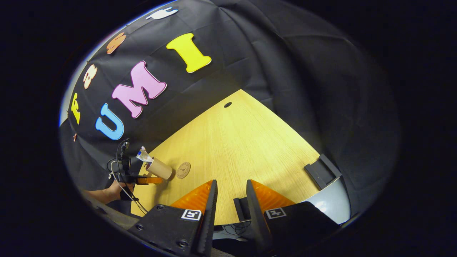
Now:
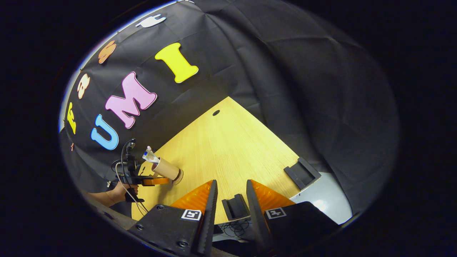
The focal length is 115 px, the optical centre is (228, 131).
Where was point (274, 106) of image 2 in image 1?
[288, 102]
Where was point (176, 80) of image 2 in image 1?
[188, 70]
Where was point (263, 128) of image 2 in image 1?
[280, 122]
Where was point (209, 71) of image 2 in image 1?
[222, 62]
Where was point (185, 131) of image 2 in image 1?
[194, 123]
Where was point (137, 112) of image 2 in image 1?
[145, 102]
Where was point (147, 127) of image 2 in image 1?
[154, 118]
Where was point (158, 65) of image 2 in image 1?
[170, 54]
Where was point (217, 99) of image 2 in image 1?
[229, 91]
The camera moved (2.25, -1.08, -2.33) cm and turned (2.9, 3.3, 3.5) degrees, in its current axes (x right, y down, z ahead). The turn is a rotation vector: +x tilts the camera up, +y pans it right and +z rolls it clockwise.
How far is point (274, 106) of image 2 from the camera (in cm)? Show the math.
Same point in image 1: (288, 102)
Lens distortion: too large to triangulate
Depth ≈ 62.3 cm
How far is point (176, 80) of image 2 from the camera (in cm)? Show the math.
Same point in image 1: (188, 70)
Lens distortion: too large to triangulate
Depth ≈ 59.0 cm
